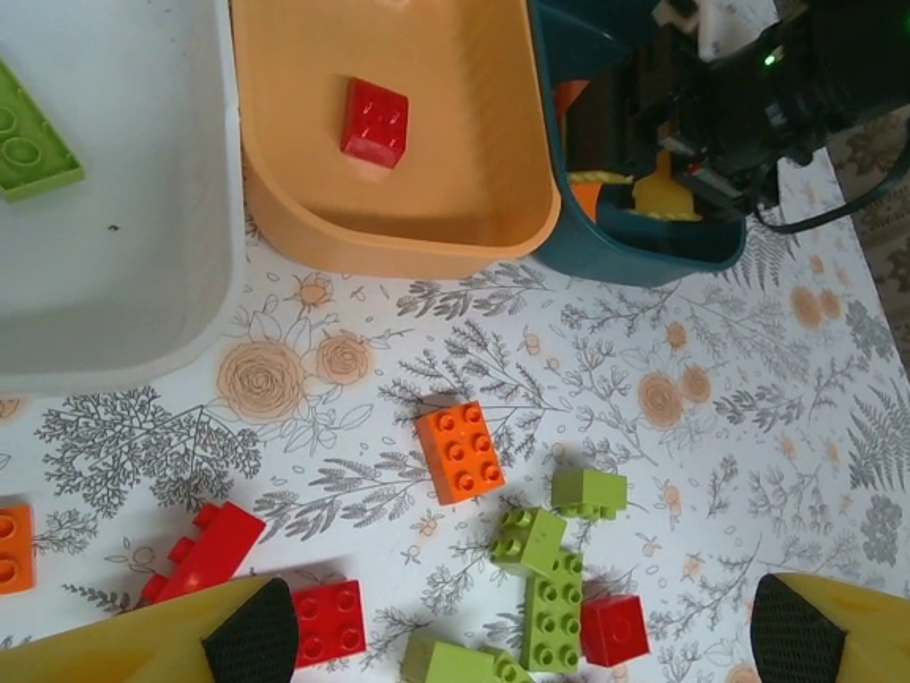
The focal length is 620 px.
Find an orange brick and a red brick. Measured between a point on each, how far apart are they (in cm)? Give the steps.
Orange brick: at (460, 451), depth ≈ 31.7 cm
Red brick: at (376, 122), depth ≈ 34.0 cm
Offset in the image plane ≈ 18.6 cm
Depth offset = 34.0 - 31.7 = 2.3 cm
Distance = √(offset in the image plane² + depth offset²) = √(18.6² + 2.3²) = 18.7 cm
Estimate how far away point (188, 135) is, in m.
0.30
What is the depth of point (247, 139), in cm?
25.3
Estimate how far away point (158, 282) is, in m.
0.28
